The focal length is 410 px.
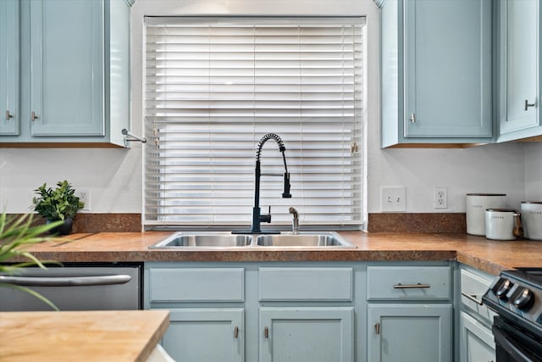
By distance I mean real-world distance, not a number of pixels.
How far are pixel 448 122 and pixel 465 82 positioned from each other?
0.72 feet

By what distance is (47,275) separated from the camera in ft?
5.73

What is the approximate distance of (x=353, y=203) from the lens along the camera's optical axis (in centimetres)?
249

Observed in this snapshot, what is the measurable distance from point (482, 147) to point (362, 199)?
769mm

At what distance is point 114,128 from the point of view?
2143 mm

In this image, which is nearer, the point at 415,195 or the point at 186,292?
the point at 186,292

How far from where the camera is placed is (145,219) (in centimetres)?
245

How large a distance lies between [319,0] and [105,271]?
1.91 m

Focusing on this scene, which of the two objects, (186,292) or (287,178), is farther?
(287,178)

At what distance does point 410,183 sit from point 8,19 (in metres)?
2.34

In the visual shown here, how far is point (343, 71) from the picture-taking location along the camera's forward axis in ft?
8.11

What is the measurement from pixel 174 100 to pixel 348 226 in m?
1.29

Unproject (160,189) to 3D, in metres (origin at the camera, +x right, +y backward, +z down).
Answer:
(-0.66, -2.45, 0.05)

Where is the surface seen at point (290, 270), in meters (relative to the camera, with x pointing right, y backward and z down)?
(0.09, -1.79, 0.39)

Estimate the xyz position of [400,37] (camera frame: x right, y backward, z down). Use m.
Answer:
(0.67, -2.11, -0.74)

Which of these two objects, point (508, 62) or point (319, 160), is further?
point (319, 160)

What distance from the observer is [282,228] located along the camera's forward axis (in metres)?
2.43

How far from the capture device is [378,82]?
2.44 metres

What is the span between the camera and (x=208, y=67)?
245cm

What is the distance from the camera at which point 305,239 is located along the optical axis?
2.32 meters

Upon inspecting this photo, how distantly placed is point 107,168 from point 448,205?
2.03m
